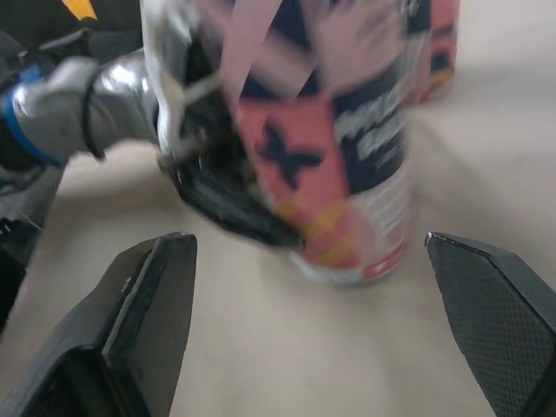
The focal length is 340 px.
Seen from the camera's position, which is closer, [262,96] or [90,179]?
[262,96]

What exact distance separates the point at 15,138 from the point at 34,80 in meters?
0.047

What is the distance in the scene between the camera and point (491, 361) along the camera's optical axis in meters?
0.072

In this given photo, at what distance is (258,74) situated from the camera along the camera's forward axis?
100mm

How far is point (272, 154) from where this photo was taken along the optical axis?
120 millimetres

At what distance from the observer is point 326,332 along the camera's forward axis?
0.487ft

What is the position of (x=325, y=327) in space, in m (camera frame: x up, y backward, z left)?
(-0.051, -0.150, -0.020)

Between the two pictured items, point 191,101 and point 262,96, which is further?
point 191,101

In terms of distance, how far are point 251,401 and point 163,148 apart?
12.8 cm

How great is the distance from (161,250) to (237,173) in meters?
0.104

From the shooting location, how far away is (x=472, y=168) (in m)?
0.194

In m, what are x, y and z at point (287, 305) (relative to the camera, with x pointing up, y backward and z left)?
(-0.045, -0.163, -0.004)

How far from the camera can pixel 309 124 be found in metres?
0.108

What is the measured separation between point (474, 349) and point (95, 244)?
241mm

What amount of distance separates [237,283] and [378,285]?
7.2 cm

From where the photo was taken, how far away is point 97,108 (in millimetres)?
238

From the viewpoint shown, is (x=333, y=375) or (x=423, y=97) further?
(x=423, y=97)

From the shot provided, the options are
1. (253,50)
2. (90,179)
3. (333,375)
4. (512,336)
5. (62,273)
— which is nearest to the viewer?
(512,336)

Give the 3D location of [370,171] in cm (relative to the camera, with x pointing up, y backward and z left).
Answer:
(1.4, -12.1, -3.3)

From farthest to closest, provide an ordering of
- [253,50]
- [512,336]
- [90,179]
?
[90,179], [253,50], [512,336]

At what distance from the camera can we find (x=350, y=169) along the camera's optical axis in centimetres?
11.9

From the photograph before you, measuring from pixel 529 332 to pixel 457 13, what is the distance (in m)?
0.234

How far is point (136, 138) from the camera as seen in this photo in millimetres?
257
